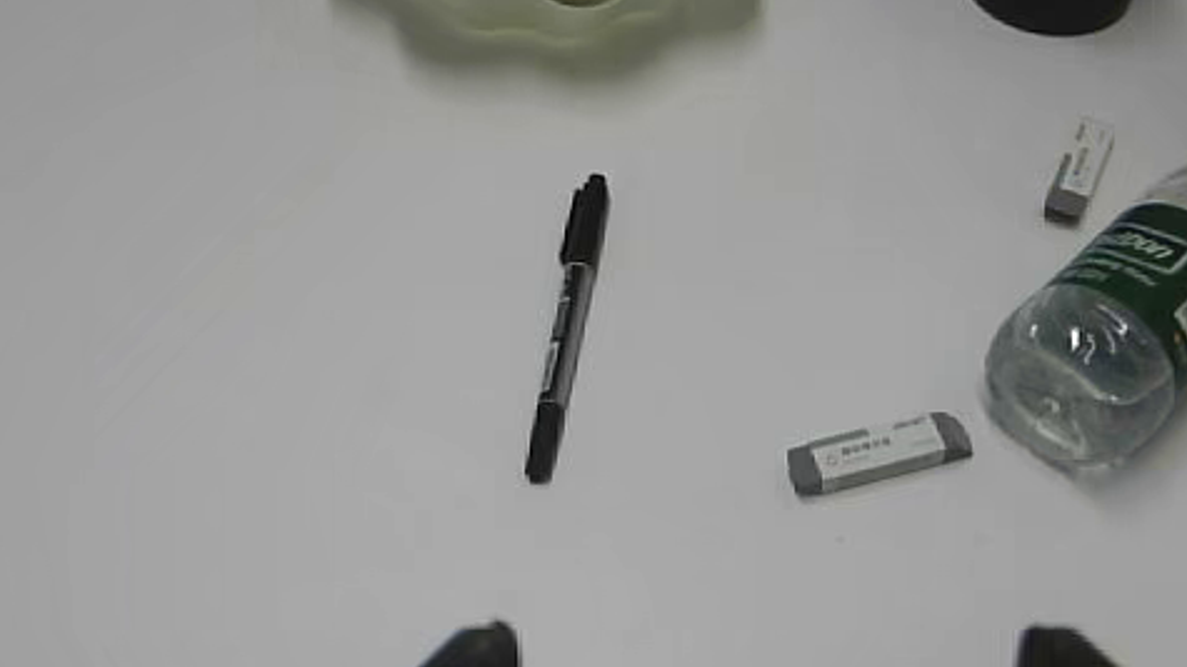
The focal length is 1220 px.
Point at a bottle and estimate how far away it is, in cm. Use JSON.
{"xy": [1093, 360], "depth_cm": 38.7}
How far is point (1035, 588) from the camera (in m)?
0.39
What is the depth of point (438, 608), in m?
0.38
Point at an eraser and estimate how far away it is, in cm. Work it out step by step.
Location: (848, 460)
Opposite edges: (790, 474), (964, 431)
Apparent span = sqrt((964 - 790)^2 + (474 - 431)^2) = 179 px
True span: about 6.3 cm
Distance from the camera = focal length * true span / apparent span = 1220 * 6.3 / 179 = 42.9 cm
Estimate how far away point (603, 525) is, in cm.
39.8
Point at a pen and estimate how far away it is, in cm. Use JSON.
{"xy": [588, 216], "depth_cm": 47.1}
